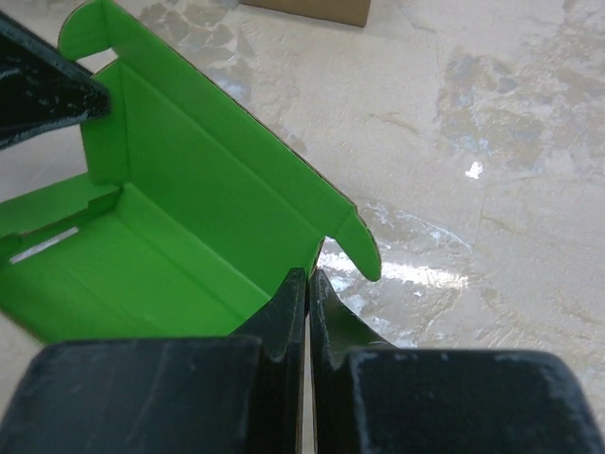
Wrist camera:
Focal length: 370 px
What's the camera depth reading for the point at 305,409?
=> 4.5in
What's the camera depth reading for the point at 17,69?
=> 4.9in
What's the camera depth reading for the point at 417,324?
=> 8.4in
What's the camera depth reading for the point at 219,167?
=> 6.4in
What's the camera depth reading for the point at 369,378?
=> 1.2in
What's the camera depth reading for the point at 354,120?
=> 9.6in
I want to know how far the point at 121,263 is from the camera.
=> 7.4in
What distance separates the point at 369,378 from the point at 417,324?
=> 7.6in
